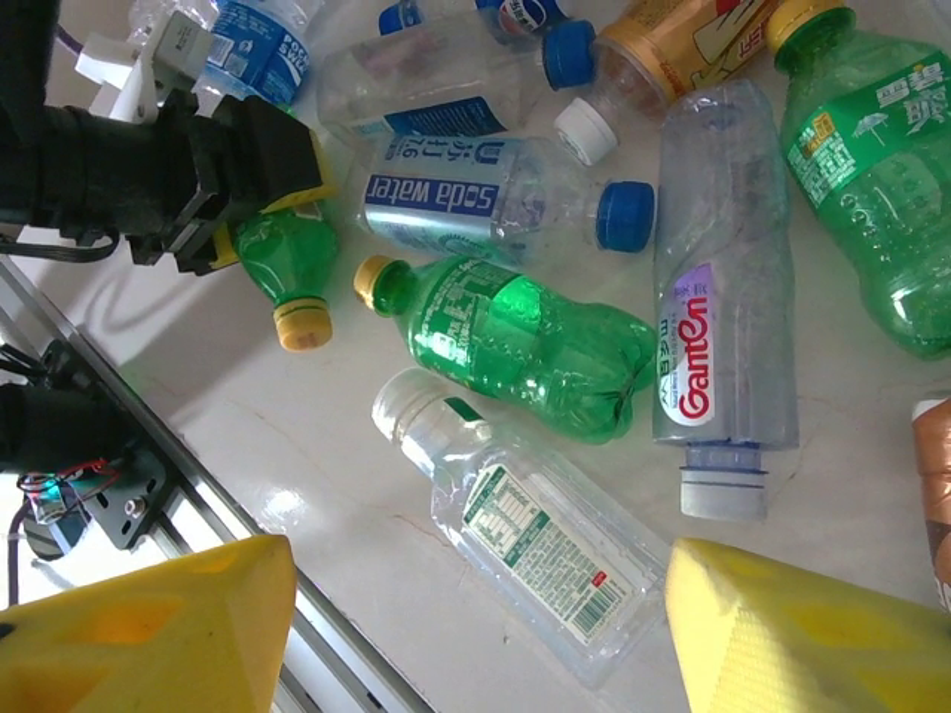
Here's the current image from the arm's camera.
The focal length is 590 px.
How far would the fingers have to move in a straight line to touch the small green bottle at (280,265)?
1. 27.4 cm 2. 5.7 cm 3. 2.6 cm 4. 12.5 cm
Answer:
1.
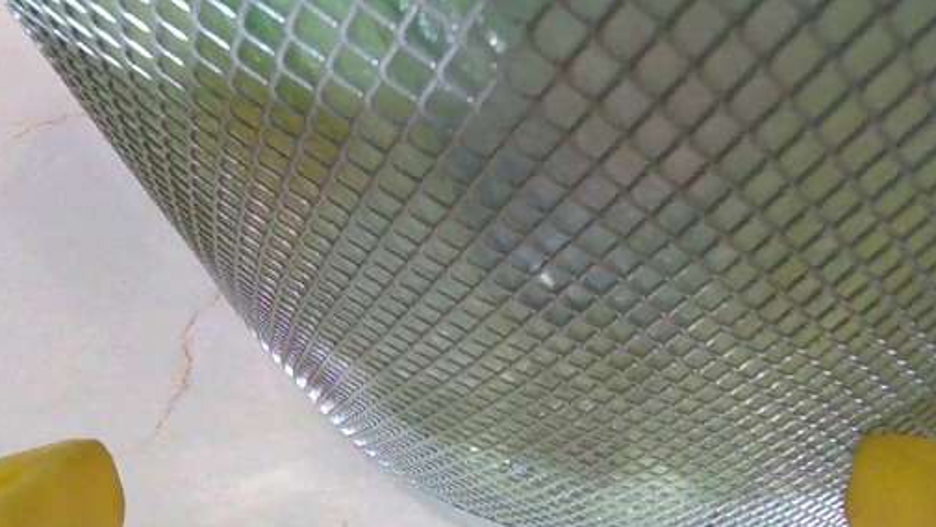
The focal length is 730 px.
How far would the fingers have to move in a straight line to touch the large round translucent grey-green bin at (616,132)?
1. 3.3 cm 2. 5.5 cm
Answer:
2.
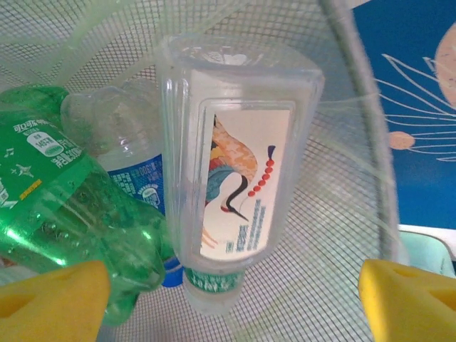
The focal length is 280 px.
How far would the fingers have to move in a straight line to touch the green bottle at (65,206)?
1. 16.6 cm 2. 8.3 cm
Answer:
2.
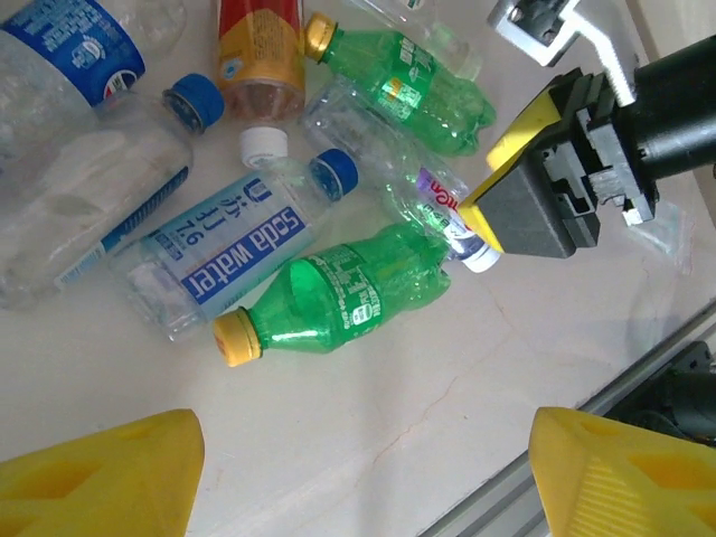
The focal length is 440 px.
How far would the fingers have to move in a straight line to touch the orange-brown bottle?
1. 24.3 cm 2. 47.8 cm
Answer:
1.
